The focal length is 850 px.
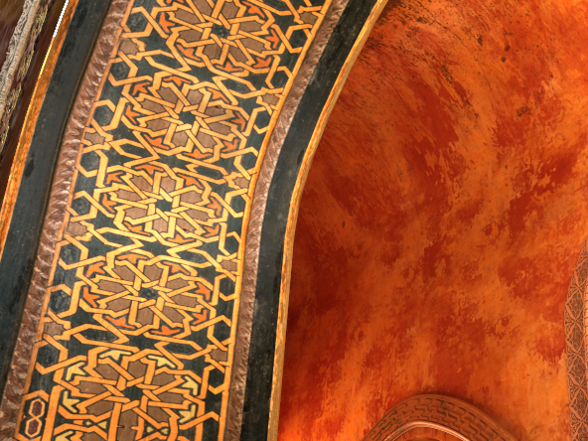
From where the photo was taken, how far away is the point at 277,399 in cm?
363

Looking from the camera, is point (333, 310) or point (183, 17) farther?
point (333, 310)

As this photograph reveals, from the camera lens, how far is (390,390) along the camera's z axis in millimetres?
6590

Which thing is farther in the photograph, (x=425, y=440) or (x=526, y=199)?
(x=425, y=440)

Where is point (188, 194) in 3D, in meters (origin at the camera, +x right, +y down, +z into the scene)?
(-0.42, -0.11, 3.77)

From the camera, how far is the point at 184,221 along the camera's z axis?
3727mm

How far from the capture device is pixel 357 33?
3.83 meters

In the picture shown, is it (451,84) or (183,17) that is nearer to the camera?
(183,17)

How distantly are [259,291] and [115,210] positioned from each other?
26.1 inches

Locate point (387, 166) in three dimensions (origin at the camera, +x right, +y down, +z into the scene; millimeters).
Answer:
(761, -447, 7015)

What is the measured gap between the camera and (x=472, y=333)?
5866 millimetres

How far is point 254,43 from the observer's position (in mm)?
3744

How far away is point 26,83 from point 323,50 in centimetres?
119

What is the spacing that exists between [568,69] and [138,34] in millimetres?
2980

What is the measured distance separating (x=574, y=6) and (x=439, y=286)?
2315 millimetres

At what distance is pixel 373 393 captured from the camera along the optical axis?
22.3ft

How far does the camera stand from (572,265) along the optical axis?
16.8 feet

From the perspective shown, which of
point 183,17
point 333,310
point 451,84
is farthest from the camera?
point 333,310

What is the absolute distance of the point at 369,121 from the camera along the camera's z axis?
6908 millimetres

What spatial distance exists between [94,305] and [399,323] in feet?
12.1

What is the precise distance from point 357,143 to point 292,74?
132 inches

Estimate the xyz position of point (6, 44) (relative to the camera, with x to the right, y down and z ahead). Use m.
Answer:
(-1.44, -0.90, 4.88)

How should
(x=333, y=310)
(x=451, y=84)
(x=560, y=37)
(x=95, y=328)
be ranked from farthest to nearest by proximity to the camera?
(x=333, y=310), (x=451, y=84), (x=560, y=37), (x=95, y=328)
